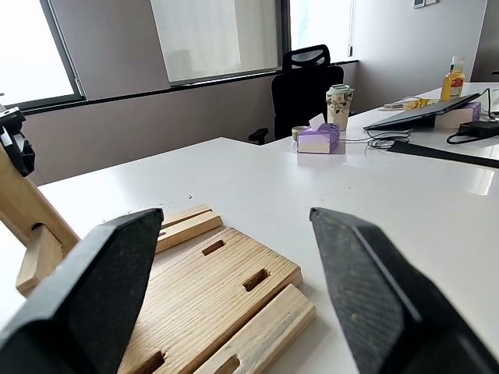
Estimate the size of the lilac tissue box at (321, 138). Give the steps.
Real span ≈ 12.2 cm
Endpoints: (298, 137), (339, 139)
Span in pixels = √((339 − 298)² + (139 − 137)²) = 41 px
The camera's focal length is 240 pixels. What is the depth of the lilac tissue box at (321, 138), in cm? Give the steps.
Depth = focal length × real span ÷ span in pixels = 240 × 12.2 ÷ 41 = 71.4 cm
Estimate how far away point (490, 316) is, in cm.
21.5
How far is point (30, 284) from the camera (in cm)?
14.3
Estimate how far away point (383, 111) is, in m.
1.087
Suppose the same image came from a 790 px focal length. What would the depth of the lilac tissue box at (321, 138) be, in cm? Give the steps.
Depth = focal length × real span ÷ span in pixels = 790 × 12.2 ÷ 41 = 235.1 cm
